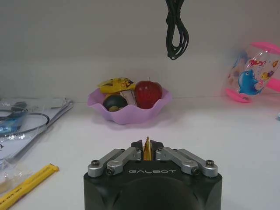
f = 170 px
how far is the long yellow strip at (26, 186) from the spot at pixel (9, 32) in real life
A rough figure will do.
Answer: approx 462 mm
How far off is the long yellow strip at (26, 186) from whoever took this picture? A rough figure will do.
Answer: 229 mm.
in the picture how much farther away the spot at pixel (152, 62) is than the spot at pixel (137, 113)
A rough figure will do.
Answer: The gap is 157 mm.
